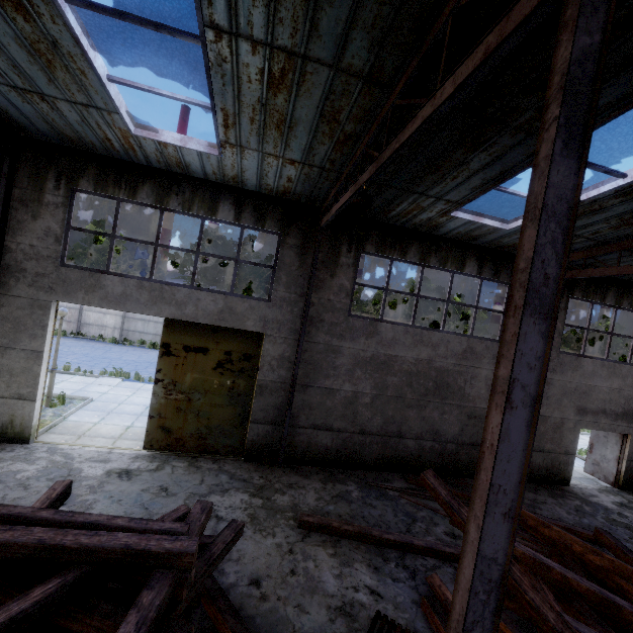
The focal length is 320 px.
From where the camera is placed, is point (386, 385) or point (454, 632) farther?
point (386, 385)

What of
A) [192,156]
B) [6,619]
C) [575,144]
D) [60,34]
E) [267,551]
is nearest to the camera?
[575,144]

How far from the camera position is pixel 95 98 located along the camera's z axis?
246 inches

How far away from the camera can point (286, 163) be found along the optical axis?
24.8ft

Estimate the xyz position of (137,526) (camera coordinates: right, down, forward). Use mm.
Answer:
(-2189, 2558, 3948)

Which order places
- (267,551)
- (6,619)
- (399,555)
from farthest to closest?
(399,555) → (267,551) → (6,619)

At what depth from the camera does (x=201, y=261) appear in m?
26.9

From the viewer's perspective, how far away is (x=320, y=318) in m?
9.88

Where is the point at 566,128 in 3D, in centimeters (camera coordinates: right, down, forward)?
(145, -109, 188)

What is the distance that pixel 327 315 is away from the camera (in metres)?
9.92

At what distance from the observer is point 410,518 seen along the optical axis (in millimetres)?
8346

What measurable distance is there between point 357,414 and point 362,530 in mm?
3522

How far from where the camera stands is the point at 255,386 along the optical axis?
9.85 metres

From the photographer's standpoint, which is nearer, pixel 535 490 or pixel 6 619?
pixel 6 619

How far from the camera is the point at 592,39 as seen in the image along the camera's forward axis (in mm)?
1880

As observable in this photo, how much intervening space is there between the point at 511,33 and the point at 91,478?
10441 millimetres

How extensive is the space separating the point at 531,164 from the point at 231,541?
864 cm

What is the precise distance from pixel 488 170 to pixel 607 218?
3774 millimetres

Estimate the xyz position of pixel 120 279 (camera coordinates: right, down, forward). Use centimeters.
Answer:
(-531, -100, 874)

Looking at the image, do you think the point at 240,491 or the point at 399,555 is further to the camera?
the point at 240,491

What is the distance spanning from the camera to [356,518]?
7.95m

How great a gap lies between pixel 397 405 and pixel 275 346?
4.46 metres

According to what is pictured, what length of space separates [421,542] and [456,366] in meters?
5.54
